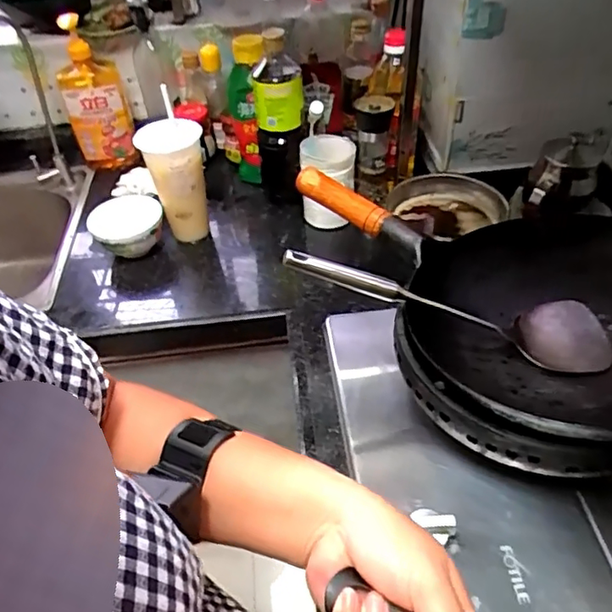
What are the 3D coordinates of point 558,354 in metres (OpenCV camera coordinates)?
(0.276, 0.053, 0.615)

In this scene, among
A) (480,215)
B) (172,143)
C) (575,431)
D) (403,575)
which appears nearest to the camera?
(403,575)

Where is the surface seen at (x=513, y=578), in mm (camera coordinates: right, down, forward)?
(188, 247, 509)

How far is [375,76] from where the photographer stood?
90.0 cm

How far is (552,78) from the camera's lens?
0.886 meters

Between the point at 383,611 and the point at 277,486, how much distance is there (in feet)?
0.296

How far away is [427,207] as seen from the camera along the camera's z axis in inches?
34.84

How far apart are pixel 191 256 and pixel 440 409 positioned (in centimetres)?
49.9

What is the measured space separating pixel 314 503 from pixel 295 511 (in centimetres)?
1.3

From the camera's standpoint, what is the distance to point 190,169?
812 mm

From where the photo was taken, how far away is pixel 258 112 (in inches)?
34.61

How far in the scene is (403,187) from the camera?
87.1cm

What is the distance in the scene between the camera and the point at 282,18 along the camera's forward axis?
1024mm

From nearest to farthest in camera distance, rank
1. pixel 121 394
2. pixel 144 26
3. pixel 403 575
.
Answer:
pixel 403 575, pixel 121 394, pixel 144 26

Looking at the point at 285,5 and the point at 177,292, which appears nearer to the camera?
the point at 177,292

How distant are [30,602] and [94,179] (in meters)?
1.017

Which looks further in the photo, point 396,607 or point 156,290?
point 156,290

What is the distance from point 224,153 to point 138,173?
0.179 m

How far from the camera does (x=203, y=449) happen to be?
360mm

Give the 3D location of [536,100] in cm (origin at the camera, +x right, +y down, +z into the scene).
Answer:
(37.8, -33.6, 92.0)

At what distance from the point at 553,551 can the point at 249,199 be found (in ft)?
2.419

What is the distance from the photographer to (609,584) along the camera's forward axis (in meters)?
0.493
